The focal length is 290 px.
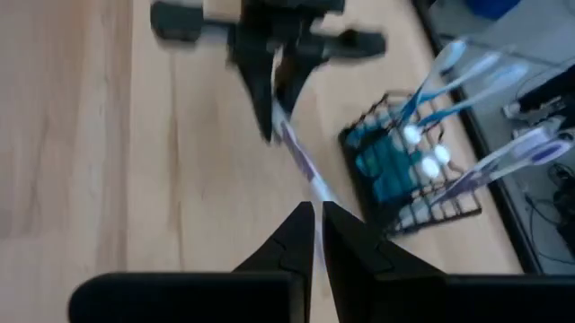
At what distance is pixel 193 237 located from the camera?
282 millimetres

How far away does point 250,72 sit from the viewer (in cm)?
21.8

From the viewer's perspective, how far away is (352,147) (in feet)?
1.252

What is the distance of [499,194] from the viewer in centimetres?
47.5

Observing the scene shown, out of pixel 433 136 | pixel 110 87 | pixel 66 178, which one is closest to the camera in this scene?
pixel 66 178

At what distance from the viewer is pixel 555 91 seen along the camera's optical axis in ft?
6.537

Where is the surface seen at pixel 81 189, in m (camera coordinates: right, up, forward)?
(-0.189, -0.025, 0.260)

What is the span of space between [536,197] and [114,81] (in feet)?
8.663

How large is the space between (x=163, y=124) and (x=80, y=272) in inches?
6.21

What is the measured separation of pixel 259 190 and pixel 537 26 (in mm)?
4289

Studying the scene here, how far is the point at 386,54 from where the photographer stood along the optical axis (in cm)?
52.2

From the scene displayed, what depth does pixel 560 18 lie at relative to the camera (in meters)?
3.565

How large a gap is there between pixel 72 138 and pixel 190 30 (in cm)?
17.9

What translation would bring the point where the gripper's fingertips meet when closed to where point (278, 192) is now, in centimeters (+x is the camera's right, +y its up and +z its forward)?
(-2.2, -1.6, 22.7)

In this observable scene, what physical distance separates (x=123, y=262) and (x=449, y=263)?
394 millimetres

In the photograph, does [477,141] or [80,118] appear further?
[477,141]

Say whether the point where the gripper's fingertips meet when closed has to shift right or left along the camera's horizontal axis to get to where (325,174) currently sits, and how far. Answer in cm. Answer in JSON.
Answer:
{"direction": "right", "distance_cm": 3.6}

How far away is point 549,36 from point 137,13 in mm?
4384

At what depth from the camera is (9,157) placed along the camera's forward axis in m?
0.249

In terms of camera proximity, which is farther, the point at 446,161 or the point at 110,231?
the point at 446,161

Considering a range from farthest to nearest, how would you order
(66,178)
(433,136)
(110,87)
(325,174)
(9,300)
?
(433,136)
(325,174)
(110,87)
(66,178)
(9,300)

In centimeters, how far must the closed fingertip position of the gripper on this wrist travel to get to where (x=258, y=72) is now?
14.4

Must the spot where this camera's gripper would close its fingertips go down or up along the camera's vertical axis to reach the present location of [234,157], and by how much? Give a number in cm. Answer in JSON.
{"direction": "up", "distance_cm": 2.4}

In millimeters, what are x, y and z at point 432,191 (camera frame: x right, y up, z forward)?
(150, -30, 300)

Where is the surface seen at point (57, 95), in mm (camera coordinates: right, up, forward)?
(-229, 66, 283)

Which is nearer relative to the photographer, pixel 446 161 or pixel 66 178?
pixel 66 178

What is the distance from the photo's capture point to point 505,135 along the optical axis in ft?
6.923
